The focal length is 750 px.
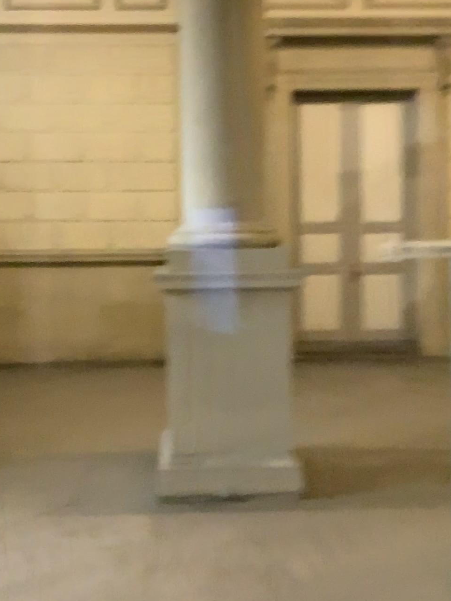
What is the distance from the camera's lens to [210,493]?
14.5ft

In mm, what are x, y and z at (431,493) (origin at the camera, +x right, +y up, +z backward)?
(1183, -1106, -4433)

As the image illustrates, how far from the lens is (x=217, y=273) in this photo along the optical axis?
4394 mm

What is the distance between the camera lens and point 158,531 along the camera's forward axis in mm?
3961

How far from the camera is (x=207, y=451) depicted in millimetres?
4494

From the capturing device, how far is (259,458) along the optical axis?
4490 mm

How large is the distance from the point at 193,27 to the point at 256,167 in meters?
0.91

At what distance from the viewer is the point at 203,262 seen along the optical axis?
173 inches

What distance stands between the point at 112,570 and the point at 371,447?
2113mm

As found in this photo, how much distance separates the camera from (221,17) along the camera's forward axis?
14.4 ft

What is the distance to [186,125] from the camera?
14.7ft

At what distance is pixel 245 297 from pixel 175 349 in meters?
0.51

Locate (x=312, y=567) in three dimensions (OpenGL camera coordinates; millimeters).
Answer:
(398, -1222, -3557)

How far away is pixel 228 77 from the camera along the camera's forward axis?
4.42m

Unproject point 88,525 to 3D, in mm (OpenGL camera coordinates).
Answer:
(-725, -1182, -4046)
